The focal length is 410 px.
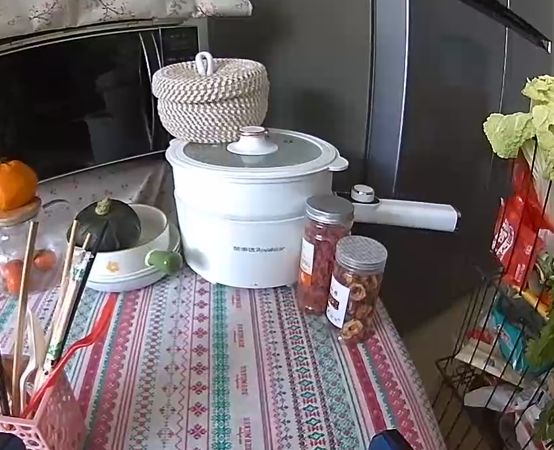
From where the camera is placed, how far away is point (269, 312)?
1.693 feet

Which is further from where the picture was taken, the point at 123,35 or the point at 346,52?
the point at 346,52

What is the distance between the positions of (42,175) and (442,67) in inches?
28.12

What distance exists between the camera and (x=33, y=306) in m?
0.491

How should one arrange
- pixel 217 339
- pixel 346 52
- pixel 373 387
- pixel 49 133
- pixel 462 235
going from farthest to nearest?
pixel 462 235 → pixel 346 52 → pixel 49 133 → pixel 217 339 → pixel 373 387

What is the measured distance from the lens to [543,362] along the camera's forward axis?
28.3 cm

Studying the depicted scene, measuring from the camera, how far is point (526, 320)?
41.5cm

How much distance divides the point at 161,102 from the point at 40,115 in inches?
8.54

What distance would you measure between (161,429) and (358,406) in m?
0.205

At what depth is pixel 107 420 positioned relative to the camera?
0.342 meters

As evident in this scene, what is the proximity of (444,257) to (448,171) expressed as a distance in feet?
0.755

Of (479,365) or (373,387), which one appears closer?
(373,387)

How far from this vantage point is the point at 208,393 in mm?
391

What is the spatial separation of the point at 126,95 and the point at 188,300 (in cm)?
39.2

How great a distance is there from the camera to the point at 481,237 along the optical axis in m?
1.018

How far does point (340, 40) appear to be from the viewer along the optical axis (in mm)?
668

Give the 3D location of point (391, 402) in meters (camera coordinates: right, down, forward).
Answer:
(0.128, 0.179, 0.390)

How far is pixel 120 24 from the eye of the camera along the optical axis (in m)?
0.603

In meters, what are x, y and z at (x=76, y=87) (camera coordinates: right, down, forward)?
(-0.318, -0.249, 0.598)

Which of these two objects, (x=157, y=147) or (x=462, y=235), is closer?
(x=157, y=147)

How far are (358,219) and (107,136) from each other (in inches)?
17.56

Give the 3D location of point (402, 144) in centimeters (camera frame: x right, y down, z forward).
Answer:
(20.7, -13.9, 64.2)

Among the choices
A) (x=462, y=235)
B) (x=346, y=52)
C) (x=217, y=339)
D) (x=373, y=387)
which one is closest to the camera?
(x=373, y=387)
